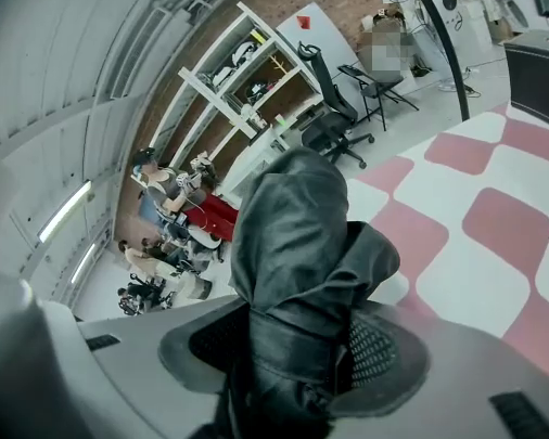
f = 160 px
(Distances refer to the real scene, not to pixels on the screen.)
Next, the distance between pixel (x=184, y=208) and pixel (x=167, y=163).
2.25 meters
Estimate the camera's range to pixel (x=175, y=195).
1.33 meters
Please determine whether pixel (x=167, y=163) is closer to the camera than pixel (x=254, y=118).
no
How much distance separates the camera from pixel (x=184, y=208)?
1.39 meters
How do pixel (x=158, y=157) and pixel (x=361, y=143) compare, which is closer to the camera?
pixel (x=361, y=143)
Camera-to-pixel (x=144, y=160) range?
1.18 meters
